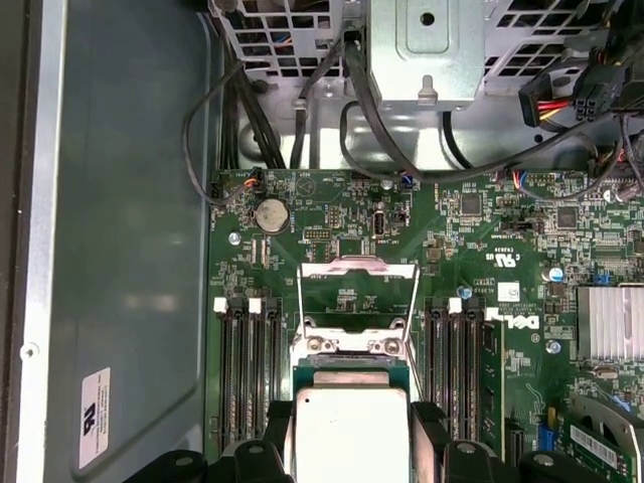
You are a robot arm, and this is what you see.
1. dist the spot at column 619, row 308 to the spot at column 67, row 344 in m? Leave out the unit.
0.272
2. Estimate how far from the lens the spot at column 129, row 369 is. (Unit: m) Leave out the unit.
0.161
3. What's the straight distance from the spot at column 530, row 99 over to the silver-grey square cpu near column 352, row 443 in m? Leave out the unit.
0.188
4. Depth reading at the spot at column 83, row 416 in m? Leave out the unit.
0.132
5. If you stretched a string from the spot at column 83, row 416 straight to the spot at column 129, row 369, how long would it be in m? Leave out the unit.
0.030
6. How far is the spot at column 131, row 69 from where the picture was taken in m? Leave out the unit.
0.156
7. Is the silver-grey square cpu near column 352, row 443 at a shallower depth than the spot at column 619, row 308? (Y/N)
Y
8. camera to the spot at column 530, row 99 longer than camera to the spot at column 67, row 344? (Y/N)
Y
